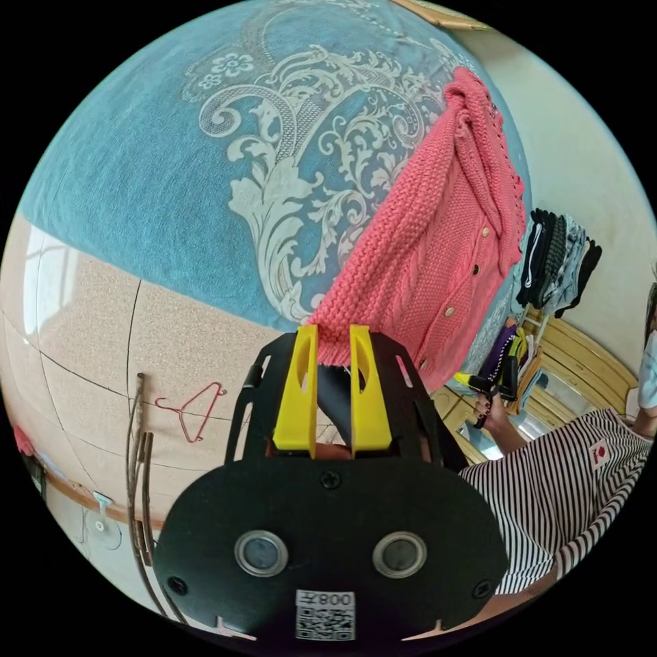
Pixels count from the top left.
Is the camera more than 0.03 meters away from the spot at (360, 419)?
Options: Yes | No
Yes
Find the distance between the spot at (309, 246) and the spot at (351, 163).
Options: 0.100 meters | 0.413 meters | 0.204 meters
0.100 meters
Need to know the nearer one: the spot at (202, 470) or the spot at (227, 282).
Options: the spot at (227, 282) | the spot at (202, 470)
the spot at (227, 282)
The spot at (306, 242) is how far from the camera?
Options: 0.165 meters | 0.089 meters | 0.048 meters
0.165 meters
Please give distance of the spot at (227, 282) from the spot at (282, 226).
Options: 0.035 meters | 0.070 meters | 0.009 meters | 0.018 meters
0.070 meters
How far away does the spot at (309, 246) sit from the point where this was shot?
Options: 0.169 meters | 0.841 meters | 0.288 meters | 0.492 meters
0.169 meters
